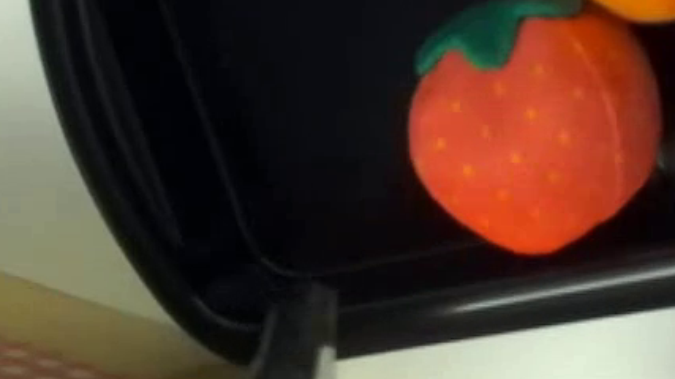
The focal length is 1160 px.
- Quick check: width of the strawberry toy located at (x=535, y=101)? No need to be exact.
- Approximately 5 cm.
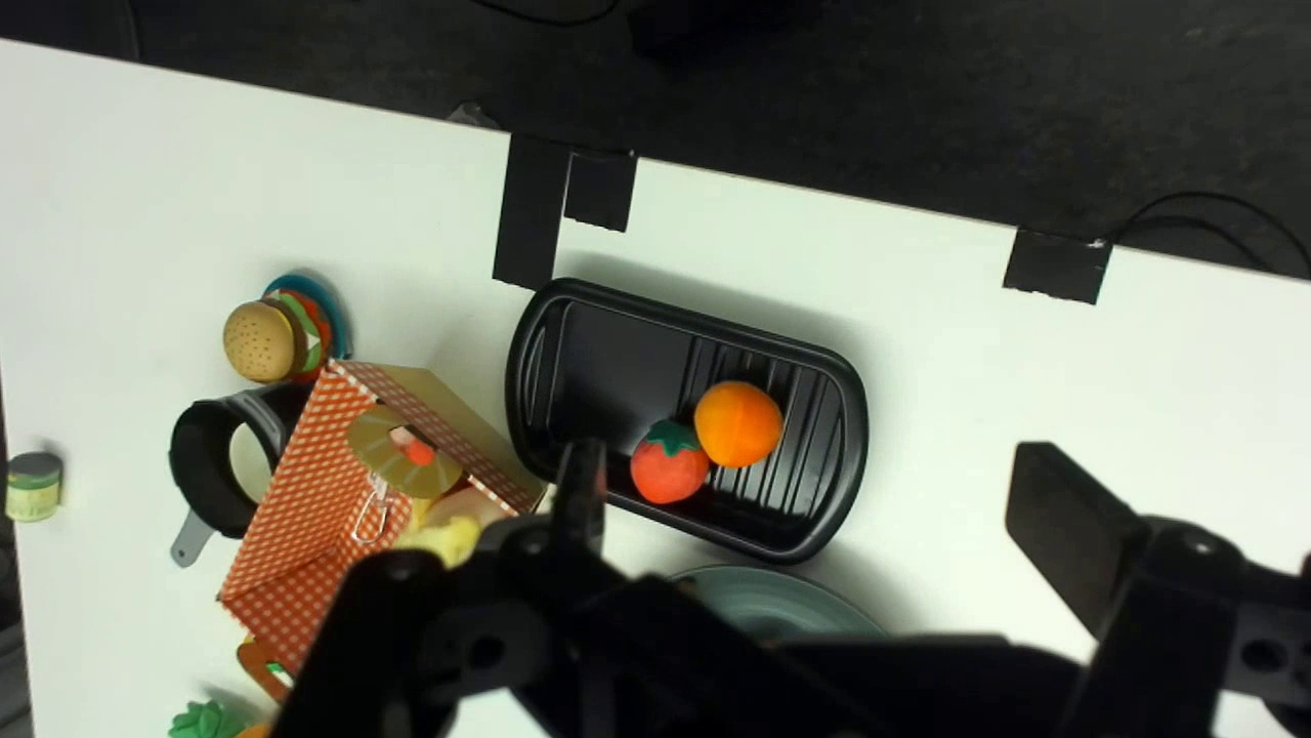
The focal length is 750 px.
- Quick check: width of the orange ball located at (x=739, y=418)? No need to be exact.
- Approximately 5 cm.
